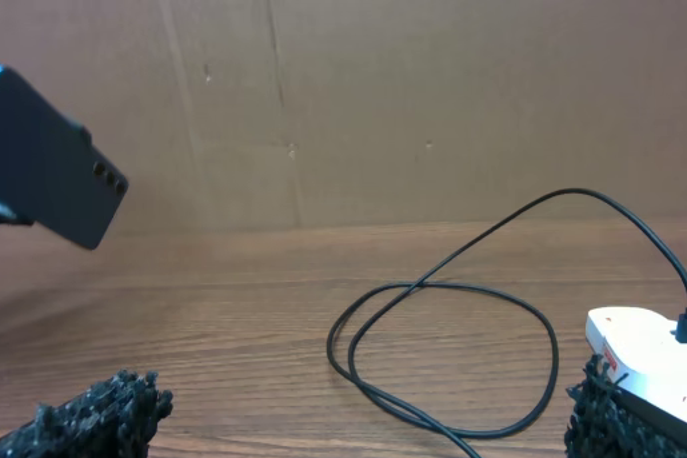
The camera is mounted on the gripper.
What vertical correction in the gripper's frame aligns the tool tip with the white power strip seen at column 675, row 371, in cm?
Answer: 11.6 centimetres down.
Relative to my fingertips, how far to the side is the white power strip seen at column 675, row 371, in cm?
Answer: 19.2 centimetres right.
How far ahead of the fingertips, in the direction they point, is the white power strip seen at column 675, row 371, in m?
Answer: Approx. 0.140 metres.
